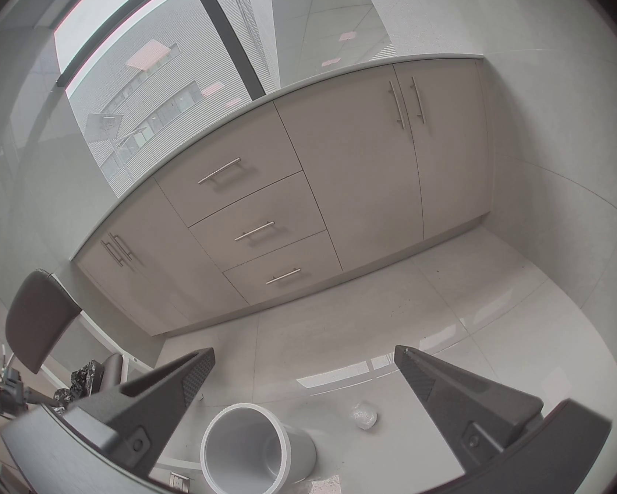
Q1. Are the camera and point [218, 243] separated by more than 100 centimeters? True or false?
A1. False.

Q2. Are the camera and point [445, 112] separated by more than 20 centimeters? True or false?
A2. True.

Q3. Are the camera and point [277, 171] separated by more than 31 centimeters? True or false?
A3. True.

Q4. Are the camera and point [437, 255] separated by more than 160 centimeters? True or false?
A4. False.

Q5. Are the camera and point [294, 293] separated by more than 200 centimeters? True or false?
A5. False.

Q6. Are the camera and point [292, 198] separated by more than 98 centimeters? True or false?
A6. False.

